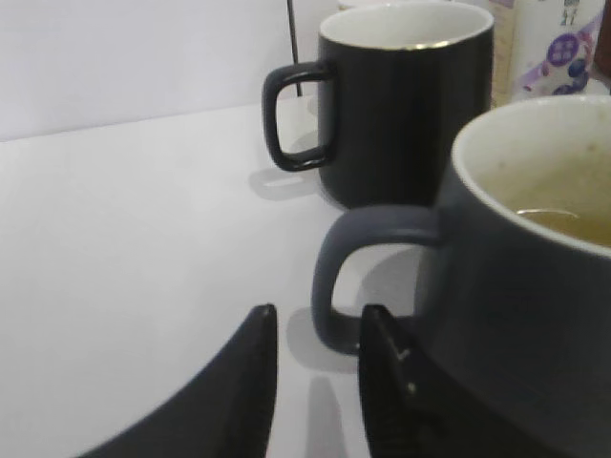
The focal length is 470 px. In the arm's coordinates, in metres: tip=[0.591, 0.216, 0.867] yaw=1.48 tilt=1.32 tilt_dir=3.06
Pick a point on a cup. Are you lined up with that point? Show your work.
Cup: pixel (402, 71)
Spot straight below the gripper: (322, 446)
Error right in the image ~ 0.039 m
Error up in the image ~ 0.118 m
Image right, in the arm's axes = (cos(yaw), sin(yaw)) = (cos(1.48), sin(1.48)) = (0.091, 0.996)
Image up, in the arm's axes = (-sin(yaw), cos(yaw)) = (-0.996, 0.091)
Move = error right * image right + error up * image up = 0.039 * (0.091, 0.996) + 0.118 * (-0.996, 0.091) = (-0.114, 0.050) m
New position = tip + move = (0.591, 0.216) + (-0.114, 0.050) = (0.477, 0.266) m
Length of the move = sqrt((-0.114)**2 + 0.050**2) = 0.124 m
Lined up (within 0.02 m)? 0.124 >= 0.02, so no
